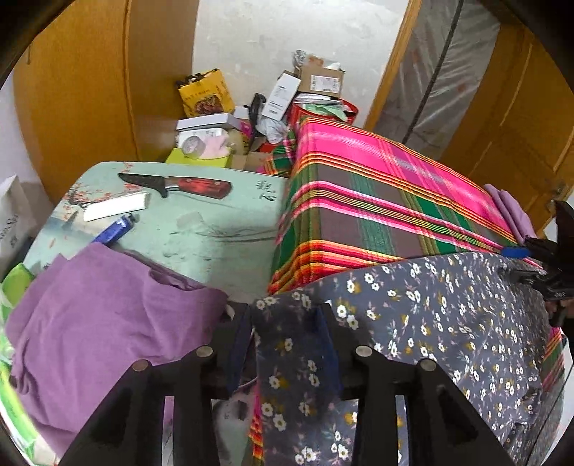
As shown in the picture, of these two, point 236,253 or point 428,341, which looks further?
point 236,253

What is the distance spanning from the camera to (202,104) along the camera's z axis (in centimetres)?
79.6

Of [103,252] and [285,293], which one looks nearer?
[285,293]

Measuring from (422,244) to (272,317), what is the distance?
166 mm

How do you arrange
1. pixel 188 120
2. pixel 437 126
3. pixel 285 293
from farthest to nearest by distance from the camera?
pixel 437 126, pixel 188 120, pixel 285 293

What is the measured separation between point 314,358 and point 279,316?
3.0 cm

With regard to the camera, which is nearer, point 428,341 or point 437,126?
point 428,341

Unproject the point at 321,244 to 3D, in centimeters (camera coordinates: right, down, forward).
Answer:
(2.8, -0.4, 16.1)

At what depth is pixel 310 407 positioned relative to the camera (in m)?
0.092

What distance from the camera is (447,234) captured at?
0.209 metres

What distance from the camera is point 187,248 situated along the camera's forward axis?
0.281 metres

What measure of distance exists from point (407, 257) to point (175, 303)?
0.226m

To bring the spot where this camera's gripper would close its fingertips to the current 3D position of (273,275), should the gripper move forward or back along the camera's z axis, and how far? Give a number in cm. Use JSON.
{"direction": "forward", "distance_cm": 8.0}

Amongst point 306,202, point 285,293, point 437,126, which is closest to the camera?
point 285,293

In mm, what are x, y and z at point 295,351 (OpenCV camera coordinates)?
(6, 54, 108)

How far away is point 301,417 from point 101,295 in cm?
22.3

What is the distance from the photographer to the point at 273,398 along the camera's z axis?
96 mm

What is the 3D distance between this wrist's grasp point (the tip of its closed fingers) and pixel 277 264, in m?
0.082

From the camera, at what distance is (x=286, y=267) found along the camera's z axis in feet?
0.611

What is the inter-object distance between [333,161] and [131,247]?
11.73 inches

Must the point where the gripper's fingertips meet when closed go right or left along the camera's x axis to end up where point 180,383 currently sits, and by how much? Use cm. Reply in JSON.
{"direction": "left", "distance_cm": 3.3}

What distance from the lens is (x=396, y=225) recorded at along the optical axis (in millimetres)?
194

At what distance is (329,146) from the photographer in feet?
0.863

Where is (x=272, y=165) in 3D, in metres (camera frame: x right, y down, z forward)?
(-0.025, -0.182, 0.447)

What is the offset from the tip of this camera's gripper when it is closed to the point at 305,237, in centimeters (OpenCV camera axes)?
(1.7, -4.5, 4.0)

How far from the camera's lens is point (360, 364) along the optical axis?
6.9cm

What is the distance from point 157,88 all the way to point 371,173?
0.839 meters
